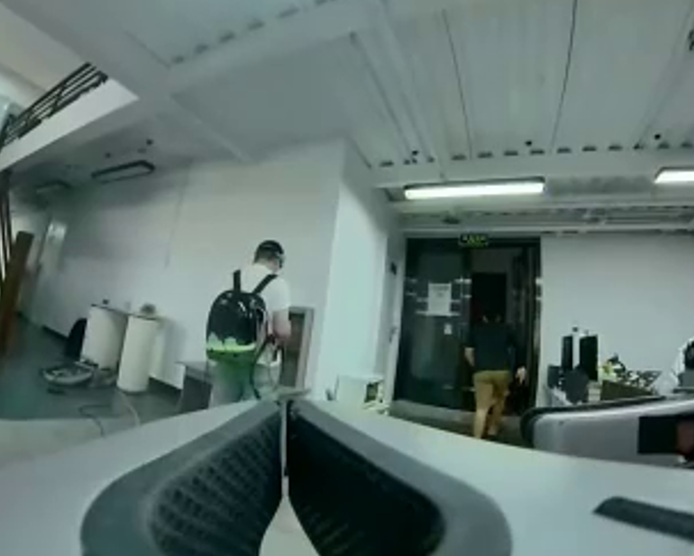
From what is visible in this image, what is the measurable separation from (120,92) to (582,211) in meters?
5.770

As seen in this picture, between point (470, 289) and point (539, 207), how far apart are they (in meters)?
1.667

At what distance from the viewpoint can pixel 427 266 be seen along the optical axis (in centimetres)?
565.2

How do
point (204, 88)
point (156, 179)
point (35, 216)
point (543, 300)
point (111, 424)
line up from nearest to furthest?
point (111, 424) → point (204, 88) → point (156, 179) → point (543, 300) → point (35, 216)

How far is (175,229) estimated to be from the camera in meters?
3.788

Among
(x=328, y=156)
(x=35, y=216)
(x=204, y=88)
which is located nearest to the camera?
(x=204, y=88)

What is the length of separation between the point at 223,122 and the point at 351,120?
122.5cm

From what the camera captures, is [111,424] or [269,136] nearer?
[111,424]

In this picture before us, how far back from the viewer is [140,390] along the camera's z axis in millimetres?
3051

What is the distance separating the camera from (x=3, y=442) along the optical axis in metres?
1.400

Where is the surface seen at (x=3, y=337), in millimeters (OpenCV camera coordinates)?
(-3742, 798, 2730)

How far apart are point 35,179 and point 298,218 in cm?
530.8

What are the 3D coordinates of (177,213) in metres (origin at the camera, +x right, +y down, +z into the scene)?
(-2.053, -0.764, 3.827)

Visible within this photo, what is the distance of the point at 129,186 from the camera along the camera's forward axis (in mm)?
4392

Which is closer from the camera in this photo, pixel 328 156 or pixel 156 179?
pixel 328 156

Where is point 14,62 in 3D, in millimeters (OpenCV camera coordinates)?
(-6417, -4167, 4085)

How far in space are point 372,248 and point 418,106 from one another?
1747mm

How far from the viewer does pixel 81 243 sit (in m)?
4.614

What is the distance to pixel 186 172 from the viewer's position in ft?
12.915

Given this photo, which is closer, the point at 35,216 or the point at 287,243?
the point at 287,243

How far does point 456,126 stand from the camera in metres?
2.966

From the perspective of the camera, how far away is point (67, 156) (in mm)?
3925

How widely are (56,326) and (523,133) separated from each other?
6959 millimetres
